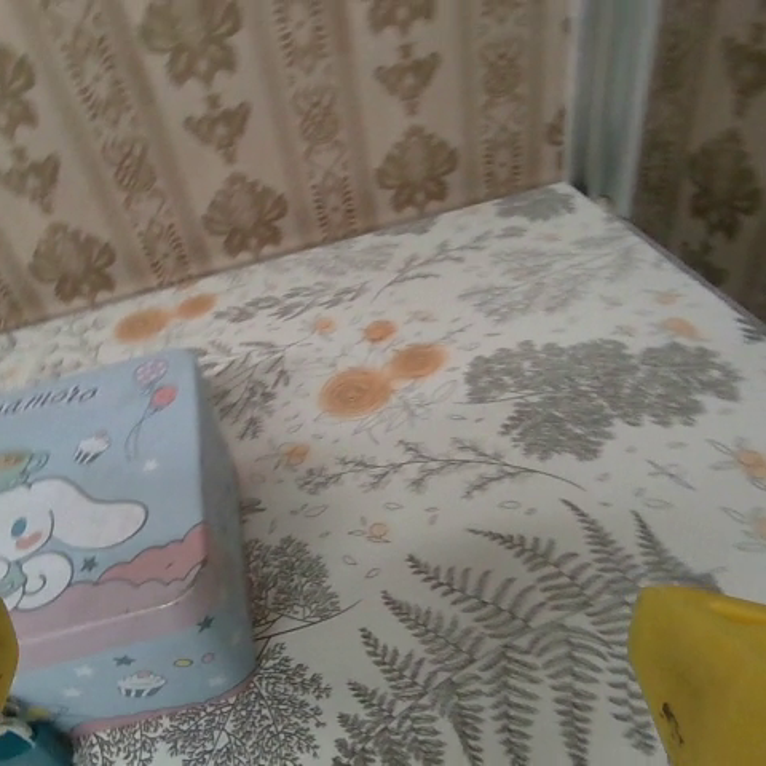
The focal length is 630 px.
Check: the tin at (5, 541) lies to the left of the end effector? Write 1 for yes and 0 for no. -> 1
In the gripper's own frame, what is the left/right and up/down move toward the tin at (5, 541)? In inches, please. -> 4.2 inches to the left and 2.7 inches down.
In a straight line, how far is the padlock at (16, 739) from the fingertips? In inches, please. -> About 7.1 inches.
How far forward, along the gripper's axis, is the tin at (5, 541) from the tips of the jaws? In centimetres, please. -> About 10.3 centimetres.
